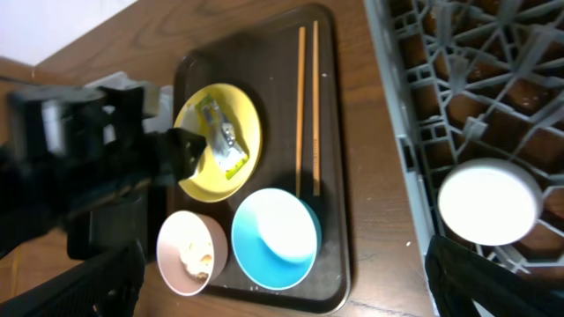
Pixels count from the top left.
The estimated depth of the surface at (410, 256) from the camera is 30.9 centimeters.
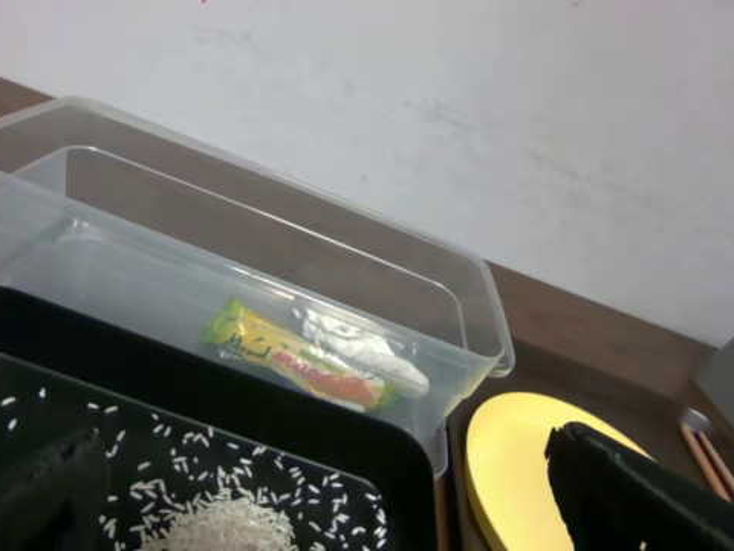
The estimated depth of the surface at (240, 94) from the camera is 54.5 centimeters.
